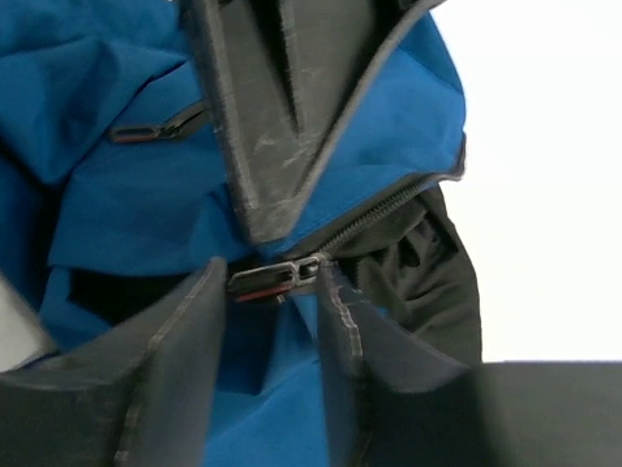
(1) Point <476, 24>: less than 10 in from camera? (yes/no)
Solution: No
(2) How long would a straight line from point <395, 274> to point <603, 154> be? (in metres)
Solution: 0.472
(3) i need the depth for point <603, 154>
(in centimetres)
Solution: 68.9
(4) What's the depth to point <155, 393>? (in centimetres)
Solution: 6.9
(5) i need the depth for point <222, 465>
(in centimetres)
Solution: 26.4
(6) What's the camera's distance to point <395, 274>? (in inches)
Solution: 14.9
